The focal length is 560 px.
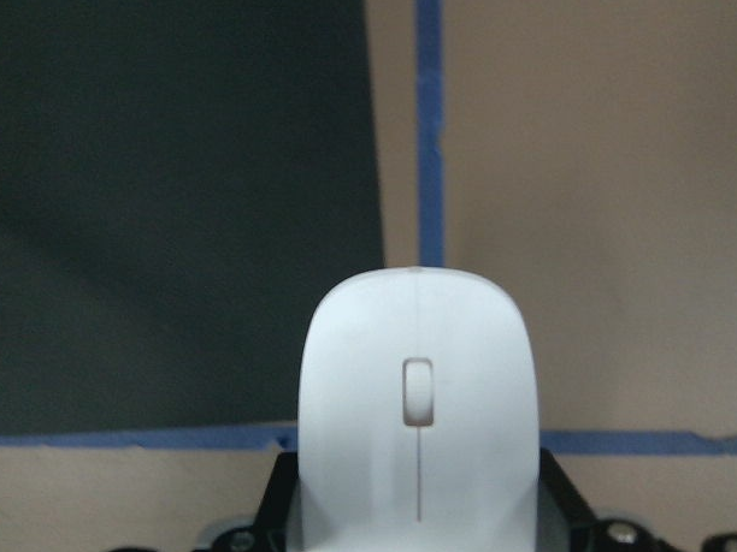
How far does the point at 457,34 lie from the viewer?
203mm

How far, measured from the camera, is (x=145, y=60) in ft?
0.660

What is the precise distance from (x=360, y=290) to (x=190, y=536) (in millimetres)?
145

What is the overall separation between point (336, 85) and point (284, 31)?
27 mm

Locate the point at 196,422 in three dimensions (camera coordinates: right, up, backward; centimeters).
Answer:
(-6.6, -5.7, -21.7)

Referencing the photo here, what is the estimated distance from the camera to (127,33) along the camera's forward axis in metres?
0.200

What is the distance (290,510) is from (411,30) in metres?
0.166

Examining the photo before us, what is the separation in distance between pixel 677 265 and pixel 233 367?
174 millimetres

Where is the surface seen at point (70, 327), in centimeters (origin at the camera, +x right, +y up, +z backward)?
(-11.3, -2.0, -21.3)

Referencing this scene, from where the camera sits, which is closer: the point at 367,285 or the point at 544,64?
the point at 367,285

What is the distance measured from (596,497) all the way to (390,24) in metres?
0.198

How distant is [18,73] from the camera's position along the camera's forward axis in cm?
20.1

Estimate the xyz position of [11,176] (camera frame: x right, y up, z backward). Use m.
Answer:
(-0.131, 0.037, -0.206)

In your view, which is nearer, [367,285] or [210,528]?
[367,285]

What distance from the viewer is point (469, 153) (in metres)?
0.207

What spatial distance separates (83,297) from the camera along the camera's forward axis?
21.1 centimetres

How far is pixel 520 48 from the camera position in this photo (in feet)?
0.667

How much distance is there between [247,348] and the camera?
214mm

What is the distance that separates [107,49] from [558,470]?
202mm

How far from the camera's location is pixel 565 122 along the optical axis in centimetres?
20.6
